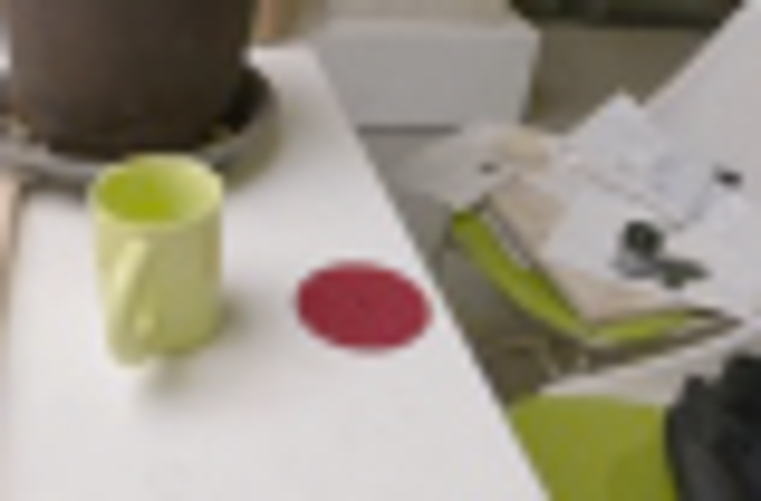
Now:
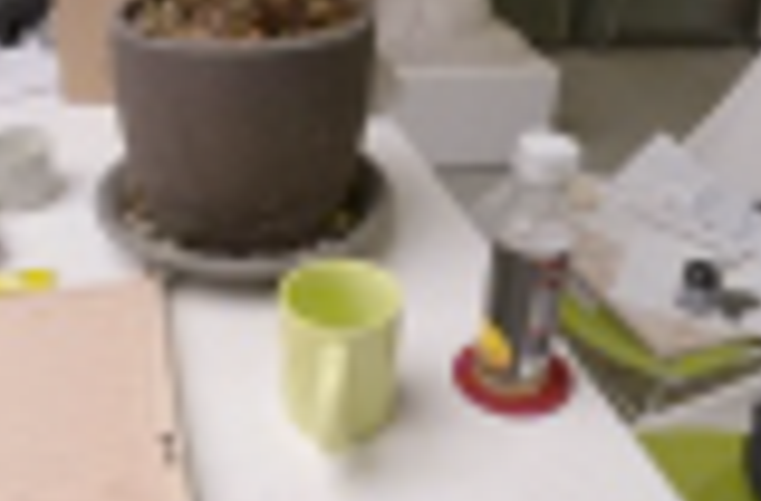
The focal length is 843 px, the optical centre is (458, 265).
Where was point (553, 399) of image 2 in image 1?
[403, 333]
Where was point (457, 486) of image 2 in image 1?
[268, 415]
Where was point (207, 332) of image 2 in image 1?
[49, 236]
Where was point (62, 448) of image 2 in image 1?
out of view
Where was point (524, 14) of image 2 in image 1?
out of view
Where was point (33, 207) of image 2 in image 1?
out of view
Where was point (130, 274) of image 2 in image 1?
out of view
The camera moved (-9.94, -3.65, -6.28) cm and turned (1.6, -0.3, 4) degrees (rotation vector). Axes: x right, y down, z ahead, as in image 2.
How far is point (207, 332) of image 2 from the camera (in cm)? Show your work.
Match in image 1: (49, 236)
Lens distortion: too large to triangulate
Depth ≈ 63.0 cm
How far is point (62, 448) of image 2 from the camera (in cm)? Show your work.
Match in image 1: out of view, so can't triangulate
Depth ≈ 50.5 cm
